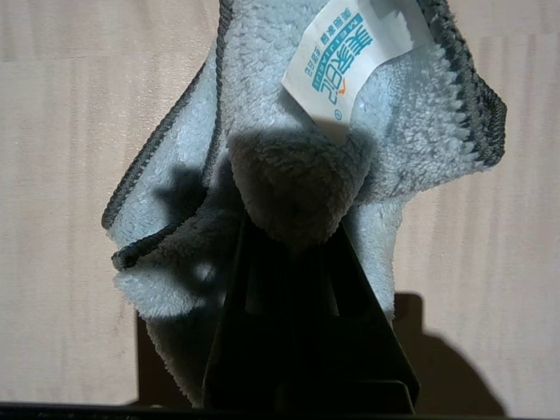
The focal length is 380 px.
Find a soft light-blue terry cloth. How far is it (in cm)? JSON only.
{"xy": [419, 137], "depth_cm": 11.2}
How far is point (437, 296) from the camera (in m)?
0.159
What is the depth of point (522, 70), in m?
0.154
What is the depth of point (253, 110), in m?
0.104
